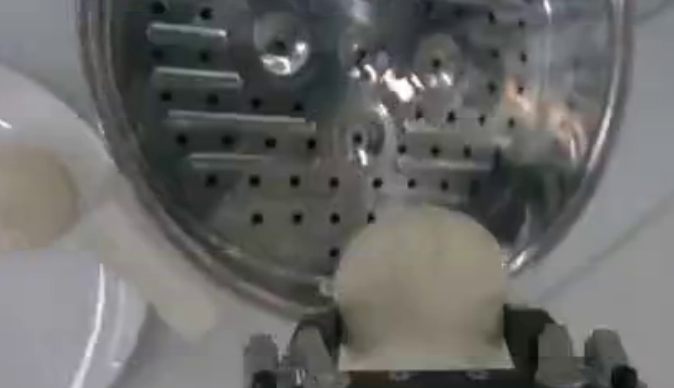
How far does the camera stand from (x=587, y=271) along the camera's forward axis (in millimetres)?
570

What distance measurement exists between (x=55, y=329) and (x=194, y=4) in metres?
0.282

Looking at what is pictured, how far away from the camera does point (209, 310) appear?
28.8cm

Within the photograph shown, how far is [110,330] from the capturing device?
442mm

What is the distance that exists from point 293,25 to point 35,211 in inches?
9.64

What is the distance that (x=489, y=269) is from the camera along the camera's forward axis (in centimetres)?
19.8

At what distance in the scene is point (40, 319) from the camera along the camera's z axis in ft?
1.429

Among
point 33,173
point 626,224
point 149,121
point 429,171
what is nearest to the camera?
point 149,121

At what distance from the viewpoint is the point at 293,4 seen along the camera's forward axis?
31.9 cm

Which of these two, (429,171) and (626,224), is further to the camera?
(626,224)

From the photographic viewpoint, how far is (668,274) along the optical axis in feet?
1.728

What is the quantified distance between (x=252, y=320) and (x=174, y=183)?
20.5 cm

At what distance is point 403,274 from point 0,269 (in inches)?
13.96

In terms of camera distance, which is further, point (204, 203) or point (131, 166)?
point (204, 203)

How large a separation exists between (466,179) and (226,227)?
15.9 centimetres

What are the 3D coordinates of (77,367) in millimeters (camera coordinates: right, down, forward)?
(-200, 134, 443)

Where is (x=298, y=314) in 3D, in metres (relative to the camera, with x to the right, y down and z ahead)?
(-0.018, 0.058, 0.267)

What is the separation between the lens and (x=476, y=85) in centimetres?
35.3

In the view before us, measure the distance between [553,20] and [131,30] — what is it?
25.7cm

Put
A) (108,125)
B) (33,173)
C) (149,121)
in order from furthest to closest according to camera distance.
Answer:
(33,173) > (149,121) > (108,125)

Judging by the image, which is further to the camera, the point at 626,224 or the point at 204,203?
the point at 626,224

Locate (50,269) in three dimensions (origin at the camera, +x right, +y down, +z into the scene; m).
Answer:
(-0.214, 0.057, 0.433)

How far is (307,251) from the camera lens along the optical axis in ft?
1.137
